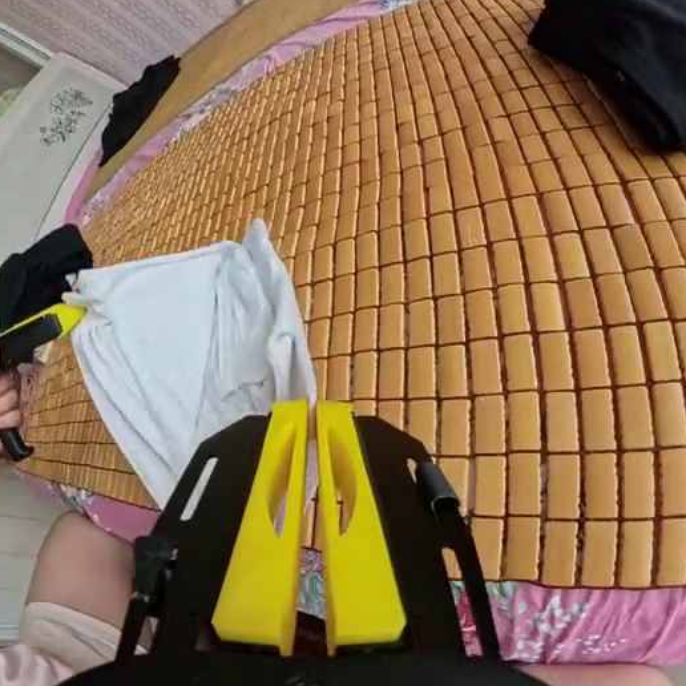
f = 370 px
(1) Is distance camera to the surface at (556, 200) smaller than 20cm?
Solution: no
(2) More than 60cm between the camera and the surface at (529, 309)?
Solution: no
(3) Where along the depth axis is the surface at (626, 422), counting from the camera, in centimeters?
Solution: 18.7cm
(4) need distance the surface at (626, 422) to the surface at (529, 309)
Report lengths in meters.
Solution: 0.098m
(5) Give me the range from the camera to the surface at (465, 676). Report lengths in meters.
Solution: 0.040m
